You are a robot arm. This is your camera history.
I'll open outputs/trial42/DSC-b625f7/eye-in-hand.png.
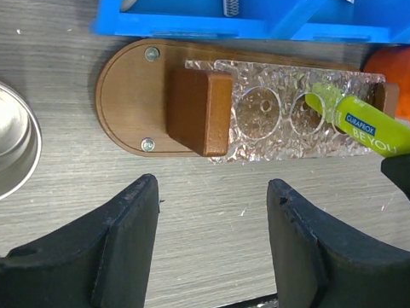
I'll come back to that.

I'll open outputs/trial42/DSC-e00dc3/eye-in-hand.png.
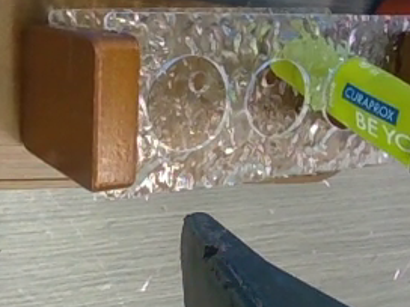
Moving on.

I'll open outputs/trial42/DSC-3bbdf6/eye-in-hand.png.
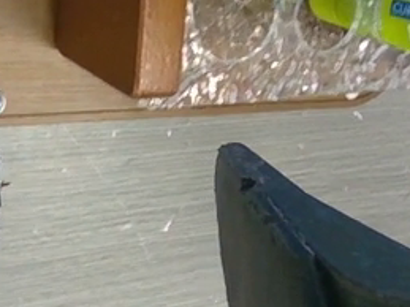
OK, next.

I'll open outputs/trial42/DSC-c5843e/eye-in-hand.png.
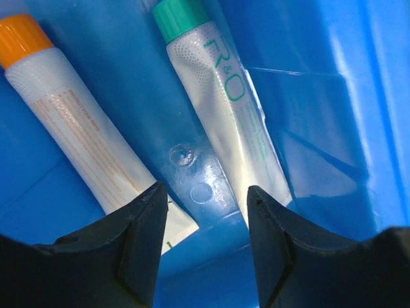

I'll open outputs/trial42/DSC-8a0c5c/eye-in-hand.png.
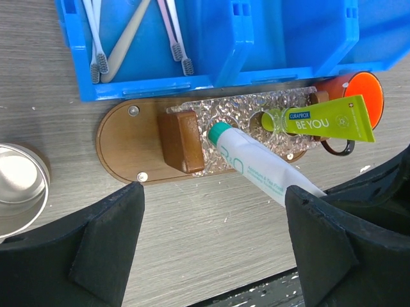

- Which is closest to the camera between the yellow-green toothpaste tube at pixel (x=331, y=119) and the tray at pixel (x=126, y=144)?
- The yellow-green toothpaste tube
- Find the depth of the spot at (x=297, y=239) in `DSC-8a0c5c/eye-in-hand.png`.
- About 12.4 centimetres
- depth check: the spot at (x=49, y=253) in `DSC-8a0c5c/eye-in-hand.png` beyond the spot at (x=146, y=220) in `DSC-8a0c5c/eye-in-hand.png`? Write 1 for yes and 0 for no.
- 0
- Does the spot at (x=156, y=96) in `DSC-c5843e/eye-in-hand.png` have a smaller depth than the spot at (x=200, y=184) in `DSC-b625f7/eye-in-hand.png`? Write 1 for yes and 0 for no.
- 1
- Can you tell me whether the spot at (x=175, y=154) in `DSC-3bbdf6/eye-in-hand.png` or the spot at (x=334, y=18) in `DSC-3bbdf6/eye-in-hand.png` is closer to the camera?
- The spot at (x=334, y=18) in `DSC-3bbdf6/eye-in-hand.png`
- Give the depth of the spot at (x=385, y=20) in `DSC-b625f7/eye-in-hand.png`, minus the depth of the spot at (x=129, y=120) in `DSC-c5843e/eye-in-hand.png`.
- 18.8 centimetres
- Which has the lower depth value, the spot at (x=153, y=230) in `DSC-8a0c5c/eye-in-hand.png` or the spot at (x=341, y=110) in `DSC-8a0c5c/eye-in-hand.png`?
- The spot at (x=341, y=110) in `DSC-8a0c5c/eye-in-hand.png`
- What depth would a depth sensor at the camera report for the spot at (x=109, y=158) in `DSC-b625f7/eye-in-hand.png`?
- About 33.5 centimetres
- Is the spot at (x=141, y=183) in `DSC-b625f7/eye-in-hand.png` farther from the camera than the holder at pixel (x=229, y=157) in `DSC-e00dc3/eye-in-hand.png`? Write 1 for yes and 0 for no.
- 0
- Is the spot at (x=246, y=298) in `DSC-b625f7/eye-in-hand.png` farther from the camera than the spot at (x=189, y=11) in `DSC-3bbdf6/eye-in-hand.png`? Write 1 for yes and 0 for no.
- 1
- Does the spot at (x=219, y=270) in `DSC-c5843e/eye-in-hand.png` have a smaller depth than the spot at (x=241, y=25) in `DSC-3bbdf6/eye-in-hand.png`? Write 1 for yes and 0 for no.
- 1
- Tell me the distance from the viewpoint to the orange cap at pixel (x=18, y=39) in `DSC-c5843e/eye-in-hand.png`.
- About 13.8 centimetres
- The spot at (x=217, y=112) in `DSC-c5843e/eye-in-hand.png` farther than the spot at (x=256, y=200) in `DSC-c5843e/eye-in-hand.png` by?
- About 4.3 centimetres
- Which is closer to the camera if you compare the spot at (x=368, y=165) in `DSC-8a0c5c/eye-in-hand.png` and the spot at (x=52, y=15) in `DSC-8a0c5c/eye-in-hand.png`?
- The spot at (x=52, y=15) in `DSC-8a0c5c/eye-in-hand.png`
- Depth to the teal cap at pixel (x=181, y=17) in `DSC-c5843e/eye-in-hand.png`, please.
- About 14.5 centimetres
